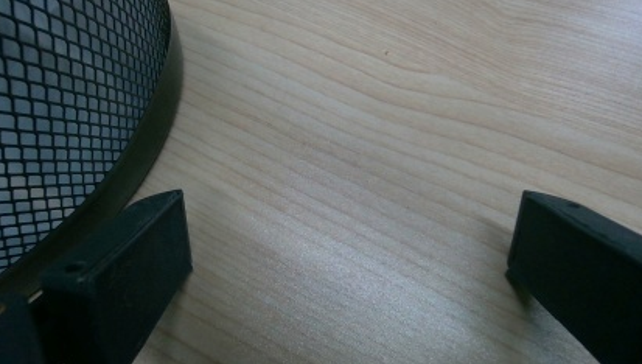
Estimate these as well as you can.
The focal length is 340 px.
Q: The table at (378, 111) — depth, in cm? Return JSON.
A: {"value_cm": 12.1}
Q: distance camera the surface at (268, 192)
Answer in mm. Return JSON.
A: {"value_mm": 108}
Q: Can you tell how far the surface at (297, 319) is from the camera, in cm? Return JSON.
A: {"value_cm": 9.3}
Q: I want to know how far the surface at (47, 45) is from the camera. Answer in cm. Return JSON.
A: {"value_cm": 6.4}
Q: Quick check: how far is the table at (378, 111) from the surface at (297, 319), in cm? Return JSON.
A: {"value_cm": 7.4}
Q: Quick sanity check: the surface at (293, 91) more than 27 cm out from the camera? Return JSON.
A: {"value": false}
